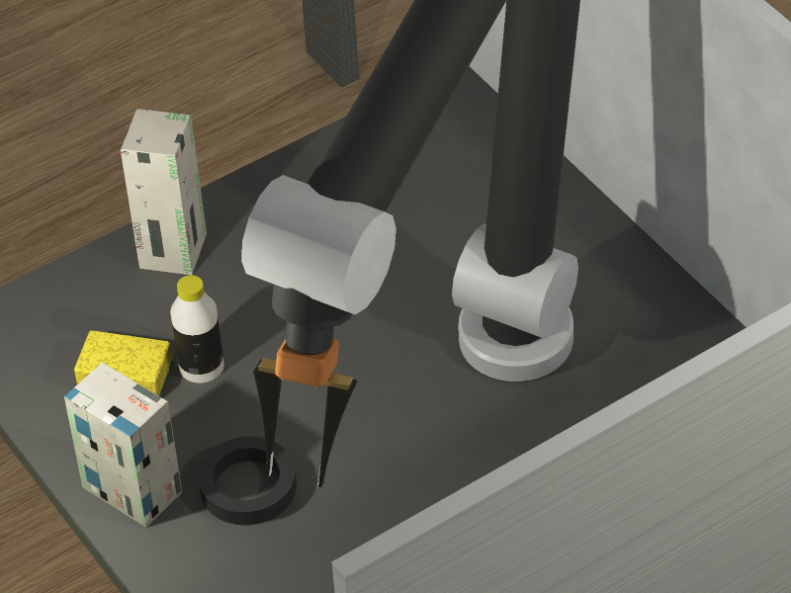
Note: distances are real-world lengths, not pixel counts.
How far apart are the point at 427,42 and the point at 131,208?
71.1 centimetres

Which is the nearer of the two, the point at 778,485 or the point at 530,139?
the point at 778,485

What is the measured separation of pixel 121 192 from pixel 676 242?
158.6 centimetres

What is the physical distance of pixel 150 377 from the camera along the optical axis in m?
3.162

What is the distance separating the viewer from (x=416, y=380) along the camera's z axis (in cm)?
319.3

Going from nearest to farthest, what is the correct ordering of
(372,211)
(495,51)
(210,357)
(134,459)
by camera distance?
(372,211)
(134,459)
(210,357)
(495,51)

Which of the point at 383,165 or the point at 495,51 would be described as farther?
the point at 495,51

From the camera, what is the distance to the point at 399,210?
11.102 feet

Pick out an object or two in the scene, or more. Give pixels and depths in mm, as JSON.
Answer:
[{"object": "bottle", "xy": [196, 332], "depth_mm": 3138}]

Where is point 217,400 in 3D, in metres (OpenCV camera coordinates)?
(-0.210, 0.123, 3.184)

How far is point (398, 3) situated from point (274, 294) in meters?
2.380

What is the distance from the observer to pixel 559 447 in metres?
2.358

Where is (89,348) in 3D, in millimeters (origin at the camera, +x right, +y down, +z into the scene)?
(-361, 61, 3197)

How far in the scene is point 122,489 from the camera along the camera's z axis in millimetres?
3038

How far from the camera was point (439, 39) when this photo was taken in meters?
2.654

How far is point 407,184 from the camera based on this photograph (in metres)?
3.414

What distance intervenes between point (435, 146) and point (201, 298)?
47.4 cm

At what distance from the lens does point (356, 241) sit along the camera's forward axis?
100.17 inches
